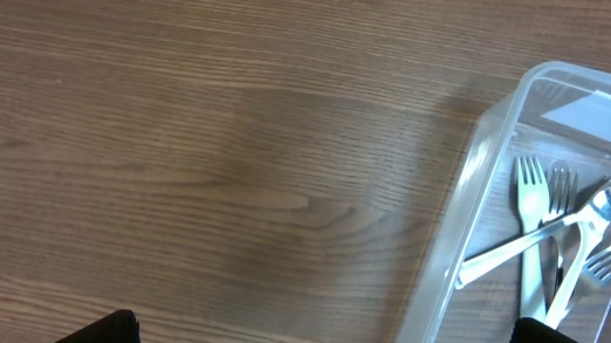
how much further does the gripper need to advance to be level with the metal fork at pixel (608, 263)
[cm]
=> 19.5 centimetres
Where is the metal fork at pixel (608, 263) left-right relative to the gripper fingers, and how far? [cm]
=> Right 24.1 centimetres
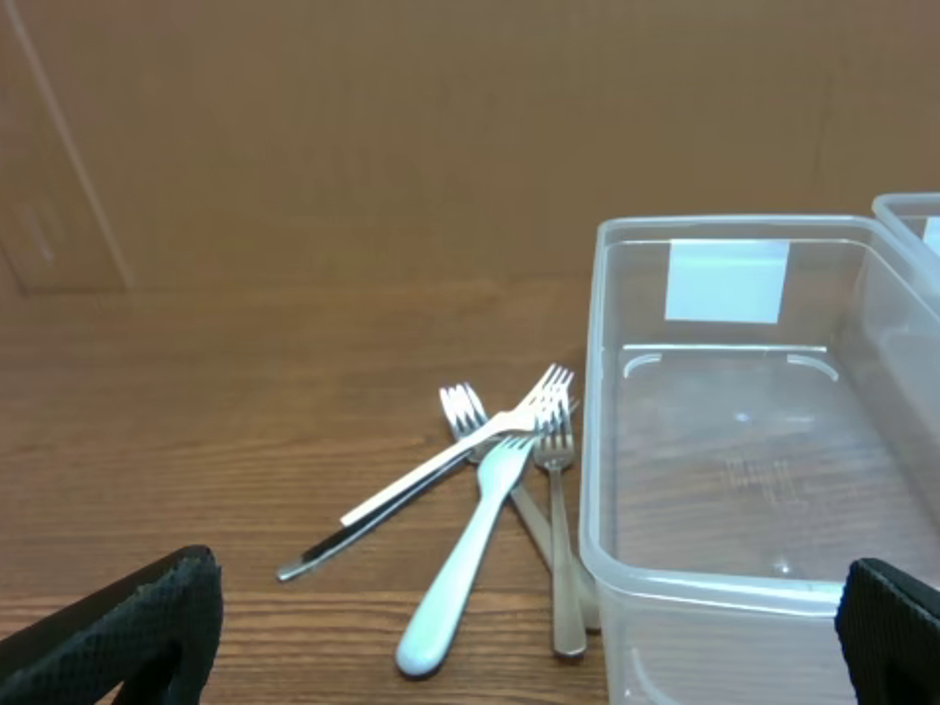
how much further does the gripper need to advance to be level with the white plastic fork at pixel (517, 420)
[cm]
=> 27.5 centimetres
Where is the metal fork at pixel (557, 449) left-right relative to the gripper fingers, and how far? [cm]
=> Right 1.3 centimetres
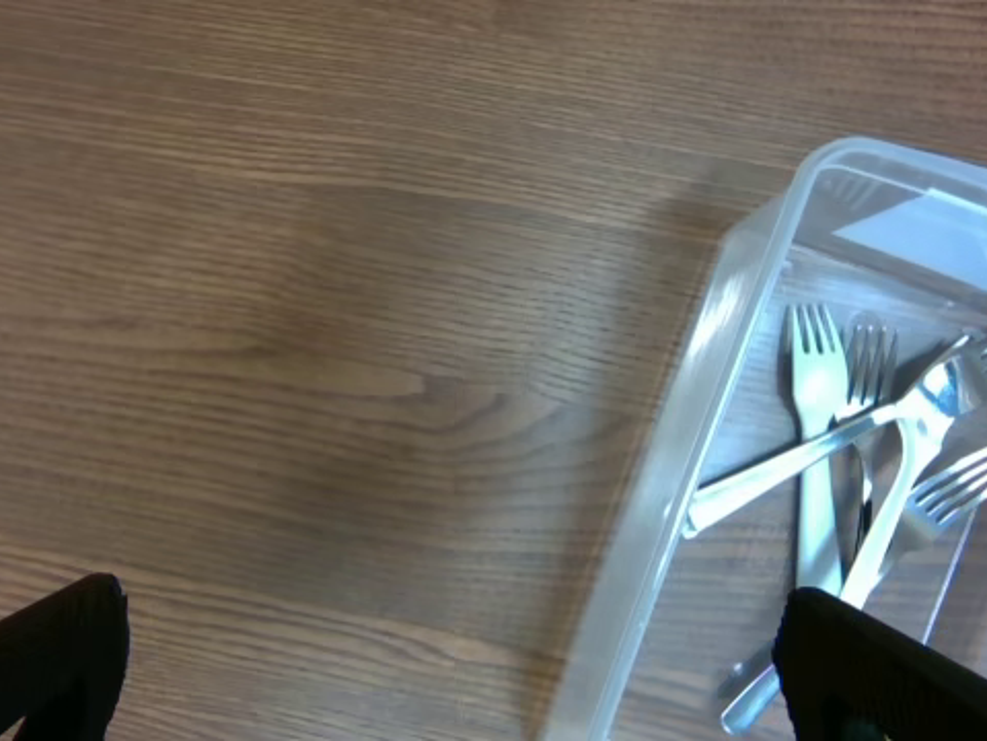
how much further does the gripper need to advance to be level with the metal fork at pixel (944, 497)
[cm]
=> 19.4 centimetres
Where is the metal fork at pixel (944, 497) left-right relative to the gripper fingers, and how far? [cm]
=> Right 23.9 centimetres
